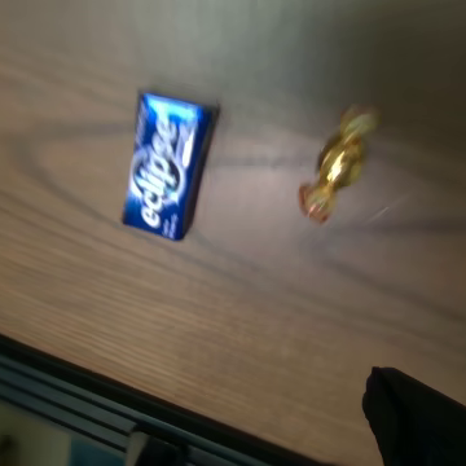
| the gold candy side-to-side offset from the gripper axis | 0.080 m to the right |
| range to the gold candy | 0.208 m |
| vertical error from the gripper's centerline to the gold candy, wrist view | 0.010 m up |
